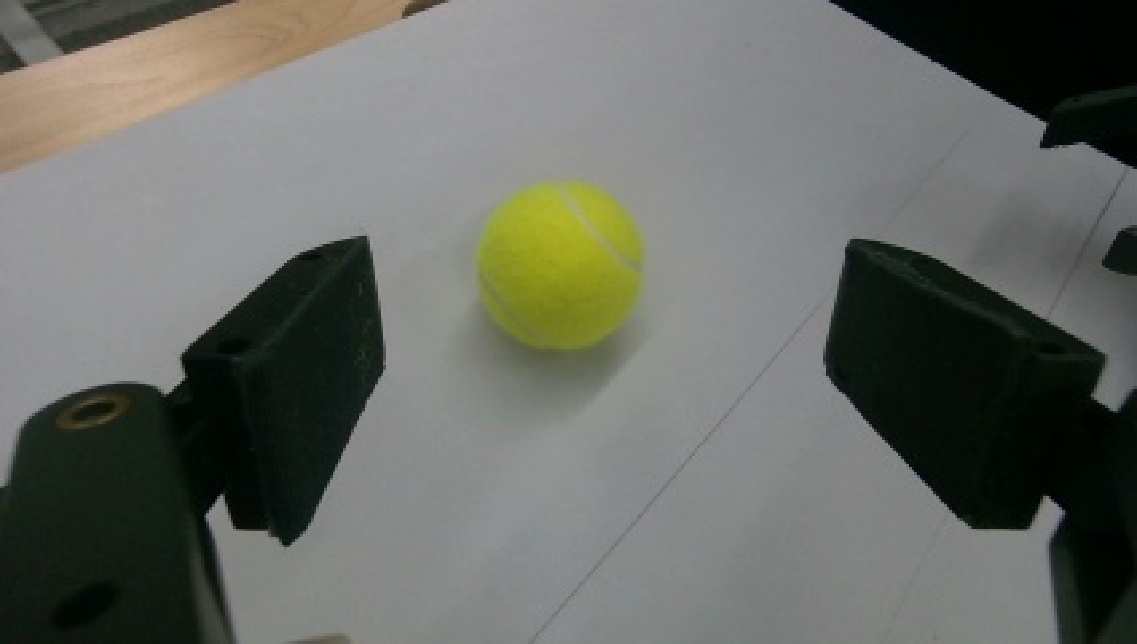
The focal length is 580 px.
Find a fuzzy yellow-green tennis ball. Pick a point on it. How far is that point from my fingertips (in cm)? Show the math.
Where the fingertips would meet: at (594, 296), depth ~ 10.8 cm
Fuzzy yellow-green tennis ball: at (561, 248), depth ~ 20.6 cm
Ahead = object depth - fingertip depth = 20.6 - 10.8 = 9.8 cm
Right of the fingertips ~ -0.7 cm
Down from the fingertips ~ -2.1 cm
Total distance = sqrt(ahead**2 + right**2 + down**2) = sqrt(9.8**2 + (-0.7)**2 + (-2.1)**2) = 10.0 cm
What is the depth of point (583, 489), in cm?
22.1
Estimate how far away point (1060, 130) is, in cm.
28.9
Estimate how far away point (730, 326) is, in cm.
27.4
